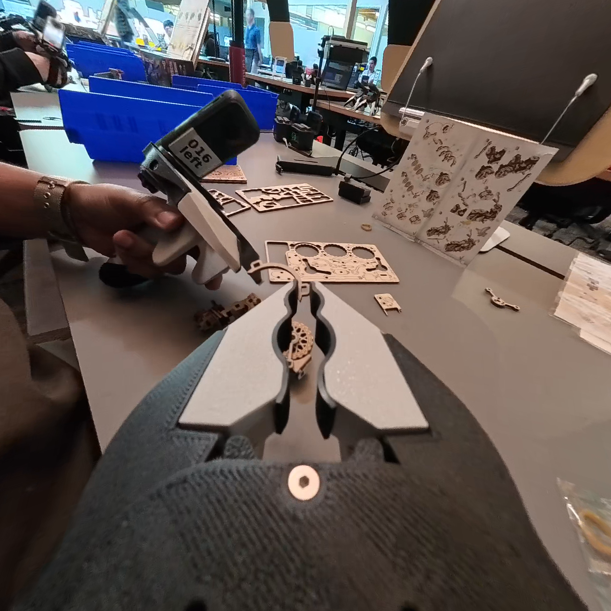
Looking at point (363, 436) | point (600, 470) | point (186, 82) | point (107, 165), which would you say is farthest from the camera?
point (186, 82)

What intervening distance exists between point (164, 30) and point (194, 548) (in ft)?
18.00

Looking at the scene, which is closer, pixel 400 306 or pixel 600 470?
pixel 600 470

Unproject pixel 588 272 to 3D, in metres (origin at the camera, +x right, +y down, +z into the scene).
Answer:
(0.477, -0.055, 0.432)

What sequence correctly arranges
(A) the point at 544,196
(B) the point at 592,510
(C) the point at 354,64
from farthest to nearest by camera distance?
(C) the point at 354,64 → (A) the point at 544,196 → (B) the point at 592,510

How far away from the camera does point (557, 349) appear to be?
278 mm

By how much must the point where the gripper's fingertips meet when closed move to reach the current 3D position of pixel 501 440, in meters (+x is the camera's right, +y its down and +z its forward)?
(0.148, 0.117, 0.041)

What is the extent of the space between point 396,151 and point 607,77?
5.653 feet

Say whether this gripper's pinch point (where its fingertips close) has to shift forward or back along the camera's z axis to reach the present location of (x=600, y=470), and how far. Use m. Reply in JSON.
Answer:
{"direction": "forward", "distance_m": 0.035}

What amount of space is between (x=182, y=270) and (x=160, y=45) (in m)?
4.50

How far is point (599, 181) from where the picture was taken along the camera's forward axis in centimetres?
150.5

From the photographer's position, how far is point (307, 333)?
0.21 m

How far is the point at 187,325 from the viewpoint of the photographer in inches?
9.09

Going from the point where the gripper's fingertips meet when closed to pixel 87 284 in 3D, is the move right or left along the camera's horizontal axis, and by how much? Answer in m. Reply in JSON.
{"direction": "left", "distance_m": 0.212}

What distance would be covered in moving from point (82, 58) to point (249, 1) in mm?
4820

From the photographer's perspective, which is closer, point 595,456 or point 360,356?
point 360,356

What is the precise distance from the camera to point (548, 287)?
1.232ft

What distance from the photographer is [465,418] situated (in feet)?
0.22

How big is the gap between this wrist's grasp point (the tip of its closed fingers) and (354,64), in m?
2.50

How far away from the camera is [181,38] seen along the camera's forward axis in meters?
1.04

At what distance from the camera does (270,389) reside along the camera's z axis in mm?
73

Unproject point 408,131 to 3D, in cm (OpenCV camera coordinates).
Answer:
(17.0, -28.7, 42.3)

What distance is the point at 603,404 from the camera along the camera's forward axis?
232 millimetres

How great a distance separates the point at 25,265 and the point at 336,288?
2.824 ft

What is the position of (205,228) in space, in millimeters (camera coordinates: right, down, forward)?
(-66, -52, 170)

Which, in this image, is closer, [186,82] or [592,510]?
[592,510]

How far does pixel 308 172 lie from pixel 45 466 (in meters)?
0.63
